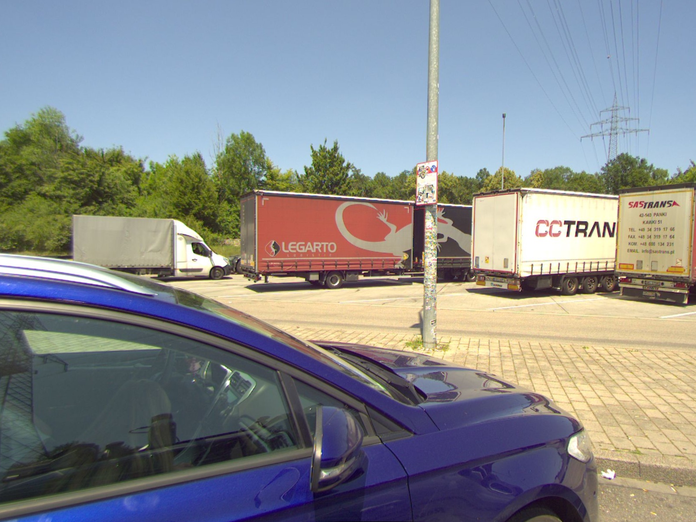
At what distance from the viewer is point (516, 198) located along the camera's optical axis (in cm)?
1545

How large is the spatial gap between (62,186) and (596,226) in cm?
4022

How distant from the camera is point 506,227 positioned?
1587 cm

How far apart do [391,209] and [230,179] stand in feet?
81.8

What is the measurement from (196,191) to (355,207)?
76.5ft

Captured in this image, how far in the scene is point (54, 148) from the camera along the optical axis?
48.5 metres

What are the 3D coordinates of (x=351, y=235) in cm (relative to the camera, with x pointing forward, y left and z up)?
(1950, -17, 109)

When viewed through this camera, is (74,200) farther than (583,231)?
Yes

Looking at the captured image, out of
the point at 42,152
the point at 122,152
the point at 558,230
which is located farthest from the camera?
the point at 122,152

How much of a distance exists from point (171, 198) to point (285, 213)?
82.8 ft

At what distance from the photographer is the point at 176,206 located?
3783cm

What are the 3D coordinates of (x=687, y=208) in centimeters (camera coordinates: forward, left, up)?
(1349, -1122, 168)

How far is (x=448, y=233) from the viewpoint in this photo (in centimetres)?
2208

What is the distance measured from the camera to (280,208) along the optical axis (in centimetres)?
1799

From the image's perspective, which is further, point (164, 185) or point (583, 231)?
point (164, 185)

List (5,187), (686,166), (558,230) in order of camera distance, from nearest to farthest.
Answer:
(558,230)
(686,166)
(5,187)

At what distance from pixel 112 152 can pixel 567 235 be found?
44.8m

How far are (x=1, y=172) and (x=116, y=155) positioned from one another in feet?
30.7

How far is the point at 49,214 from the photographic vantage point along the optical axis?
36441mm

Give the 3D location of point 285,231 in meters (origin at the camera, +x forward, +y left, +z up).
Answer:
(18.10, 2.60, 1.19)

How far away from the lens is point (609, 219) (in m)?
18.1

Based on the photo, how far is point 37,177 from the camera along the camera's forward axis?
4567 cm

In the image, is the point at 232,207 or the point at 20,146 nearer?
the point at 232,207
